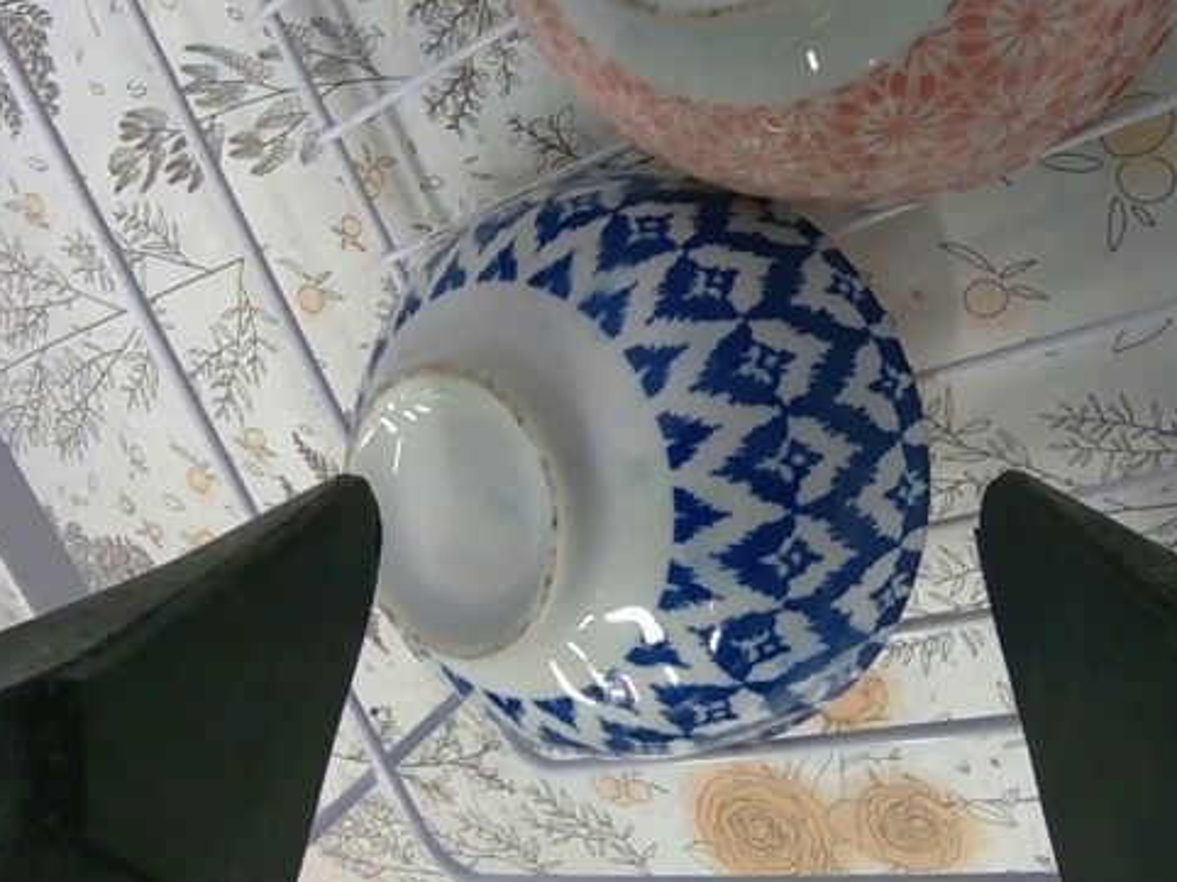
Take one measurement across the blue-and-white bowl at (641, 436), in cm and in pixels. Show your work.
True size ≈ 9.8 cm
Edges: (575, 180), (706, 747)
Size in the image = √((706 - 575)² + (747 - 180)²) = 582 px
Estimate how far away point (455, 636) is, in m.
0.17
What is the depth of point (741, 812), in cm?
28.5
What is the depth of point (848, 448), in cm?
16.8
